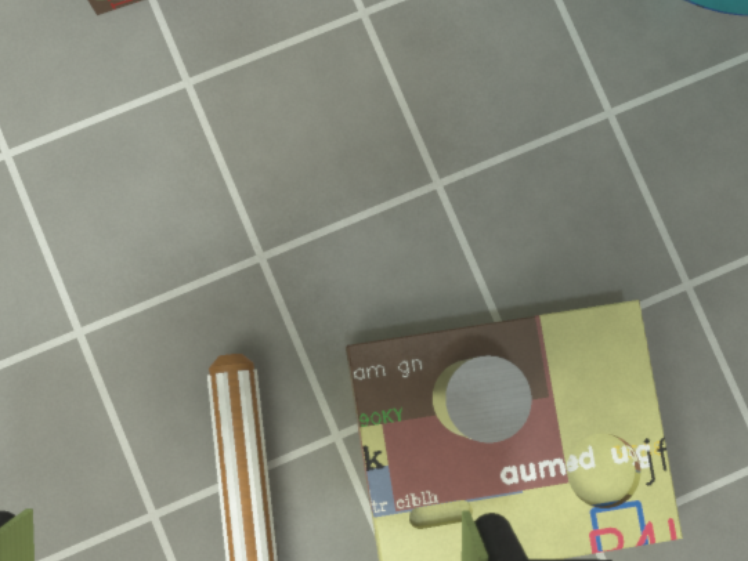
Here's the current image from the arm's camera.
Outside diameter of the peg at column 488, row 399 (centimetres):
2.1
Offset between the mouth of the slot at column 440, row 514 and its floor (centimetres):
0.5
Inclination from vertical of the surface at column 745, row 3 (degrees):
12
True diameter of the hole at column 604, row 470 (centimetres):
2.0
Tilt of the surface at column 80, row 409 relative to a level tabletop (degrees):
0
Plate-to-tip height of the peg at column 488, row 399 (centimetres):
2.4
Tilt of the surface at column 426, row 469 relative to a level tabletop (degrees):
0
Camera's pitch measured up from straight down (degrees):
8
